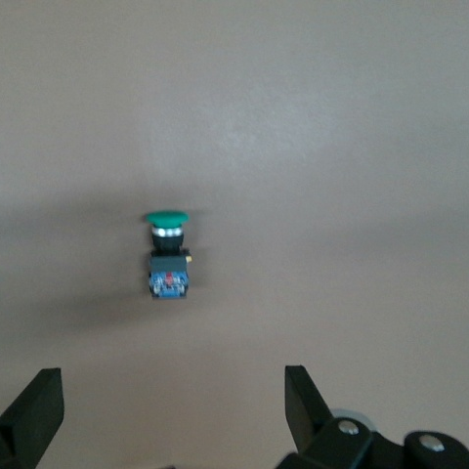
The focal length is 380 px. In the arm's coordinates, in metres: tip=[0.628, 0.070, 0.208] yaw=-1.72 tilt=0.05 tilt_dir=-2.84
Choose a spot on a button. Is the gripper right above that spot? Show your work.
Button: at (168, 256)
Where the gripper would land: (180, 268)
Error right in the picture: about -0.011 m
Error up in the picture: about 0.011 m
Picture right, in the arm's axes = (cos(yaw), sin(yaw)) = (cos(-1.72), sin(-1.72)) = (-0.149, -0.989)
Picture up, in the arm's axes = (-sin(yaw), cos(yaw)) = (0.989, -0.149)
Move = error right * picture right + error up * picture up = -0.011 * (-0.149, -0.989) + 0.011 * (0.989, -0.149) = (0.013, 0.009) m
Goal = tip + move = (0.628, 0.070) + (0.013, 0.009) = (0.641, 0.079) m
Length of the move = sqrt(0.013^2 + 0.009^2) = 0.016 m
Lined up (within 0.02 m)? 0.016 < 0.02, so yes
